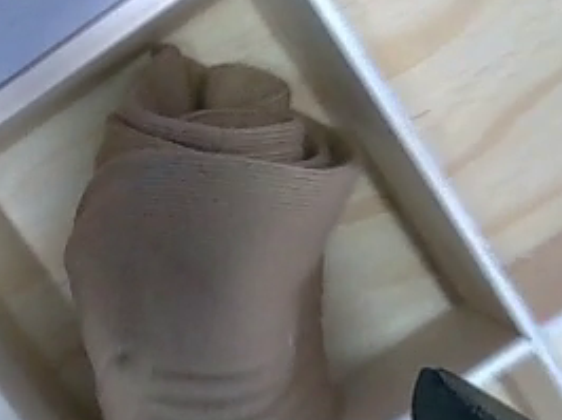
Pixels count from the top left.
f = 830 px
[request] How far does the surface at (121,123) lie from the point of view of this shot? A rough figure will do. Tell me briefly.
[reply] I'd estimate 7 inches.
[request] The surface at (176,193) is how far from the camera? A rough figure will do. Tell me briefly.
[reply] Looks like 7 inches.
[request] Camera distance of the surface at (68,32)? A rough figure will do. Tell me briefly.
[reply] I'd estimate 7 inches.
